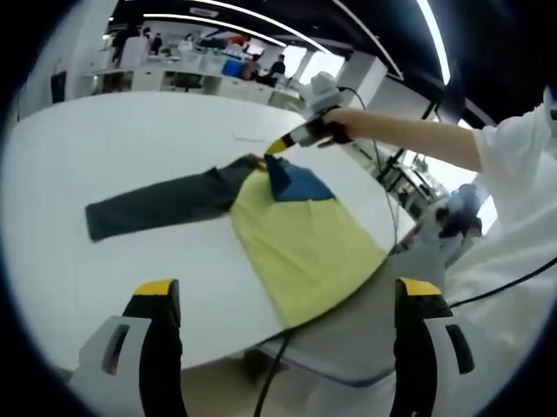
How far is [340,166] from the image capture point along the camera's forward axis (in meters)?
0.845

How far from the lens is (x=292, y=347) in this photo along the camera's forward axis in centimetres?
20.9

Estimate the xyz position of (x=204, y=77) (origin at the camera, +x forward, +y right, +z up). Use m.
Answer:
(2.356, -1.362, 2.118)

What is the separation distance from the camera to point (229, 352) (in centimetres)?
17.3

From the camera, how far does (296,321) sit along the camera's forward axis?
0.243 meters

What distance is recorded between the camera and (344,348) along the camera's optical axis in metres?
0.229

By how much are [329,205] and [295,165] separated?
0.191m

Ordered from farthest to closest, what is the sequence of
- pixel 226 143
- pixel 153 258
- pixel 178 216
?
pixel 226 143 > pixel 178 216 > pixel 153 258

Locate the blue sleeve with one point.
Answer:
(295, 182)

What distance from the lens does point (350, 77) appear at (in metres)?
3.647

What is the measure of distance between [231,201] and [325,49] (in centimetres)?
705.2

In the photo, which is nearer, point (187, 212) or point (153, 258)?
point (153, 258)

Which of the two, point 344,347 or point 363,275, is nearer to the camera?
point 344,347

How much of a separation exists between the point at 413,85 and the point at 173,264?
19.171ft

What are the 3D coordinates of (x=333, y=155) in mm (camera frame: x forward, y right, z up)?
(922, 250, 249)

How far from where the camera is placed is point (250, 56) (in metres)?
3.984

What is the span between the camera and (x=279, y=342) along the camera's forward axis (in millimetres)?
210

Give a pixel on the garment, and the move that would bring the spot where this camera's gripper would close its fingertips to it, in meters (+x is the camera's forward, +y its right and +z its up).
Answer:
(295, 234), offset (0.263, 0.023, -0.016)

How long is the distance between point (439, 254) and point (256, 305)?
0.443m
